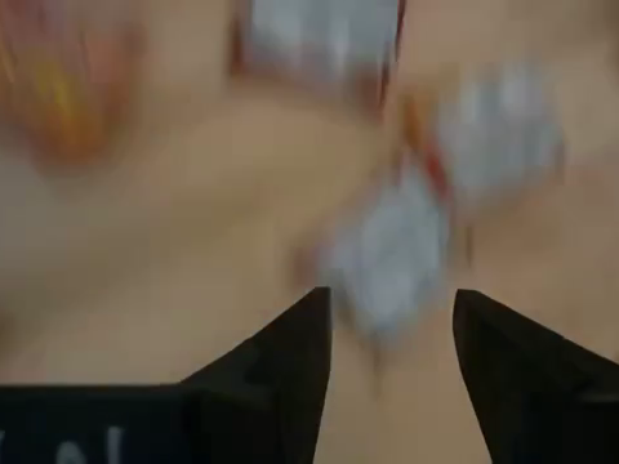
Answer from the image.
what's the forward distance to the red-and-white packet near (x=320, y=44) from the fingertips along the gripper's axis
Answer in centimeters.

27.6 centimeters

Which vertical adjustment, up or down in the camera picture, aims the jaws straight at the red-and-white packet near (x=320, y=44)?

up

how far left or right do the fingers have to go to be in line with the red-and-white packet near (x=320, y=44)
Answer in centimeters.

4.3 centimeters to the left

